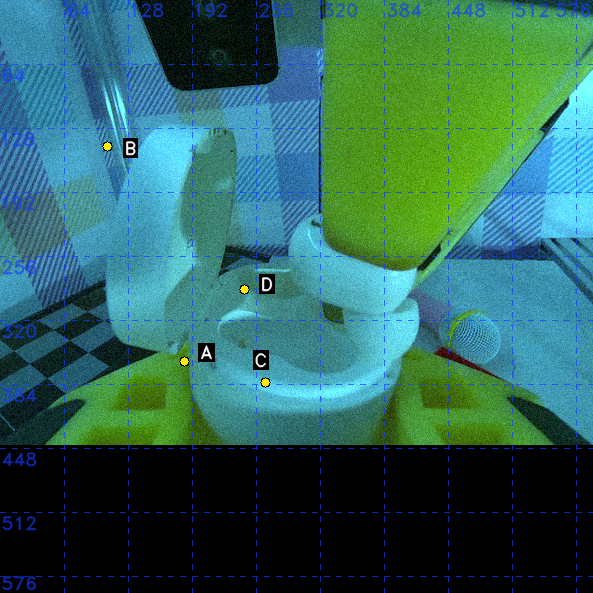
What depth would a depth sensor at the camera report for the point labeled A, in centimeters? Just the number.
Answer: 6.9
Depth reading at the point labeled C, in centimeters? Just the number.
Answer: 5.1
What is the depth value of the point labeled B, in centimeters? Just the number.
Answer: 68.2
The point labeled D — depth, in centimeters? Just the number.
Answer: 7.7
